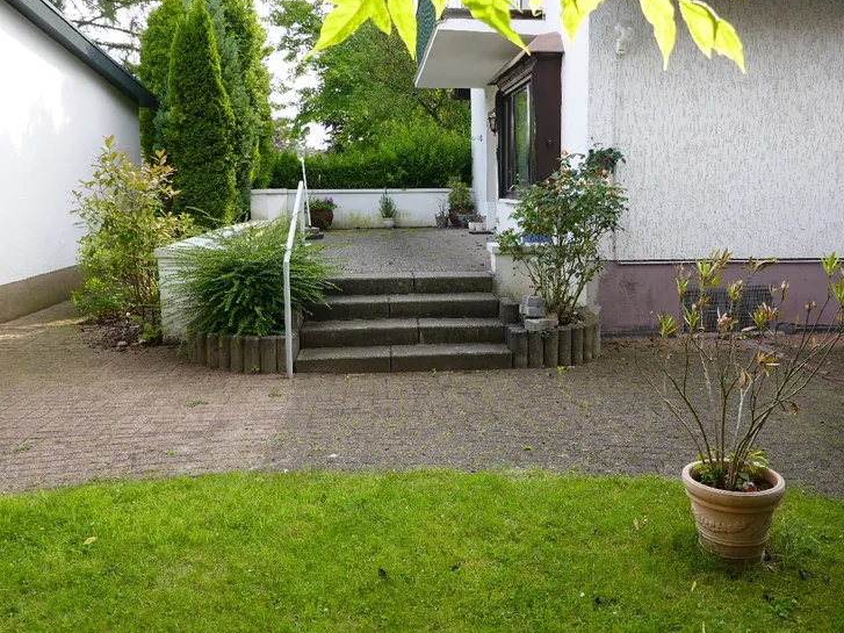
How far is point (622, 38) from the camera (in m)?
7.50
